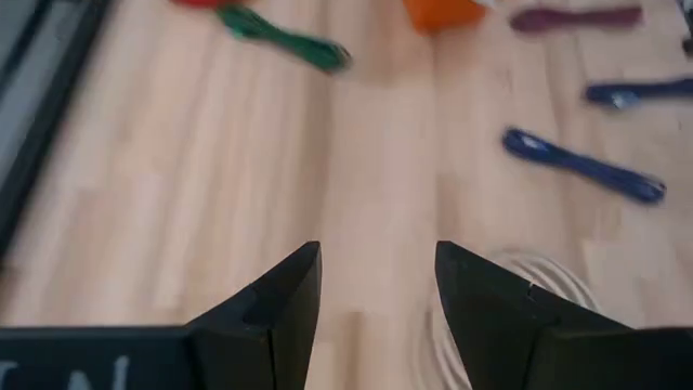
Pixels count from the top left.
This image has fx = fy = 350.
The depth of point (375, 251) is 32.6 cm.
Of point (364, 217) and point (552, 88), the one in front from the camera's view is point (364, 217).
Looking at point (417, 152) and point (480, 278), what sits nearer the lens is point (480, 278).
Judging by eye, point (576, 207) is 35.0 cm from the camera.
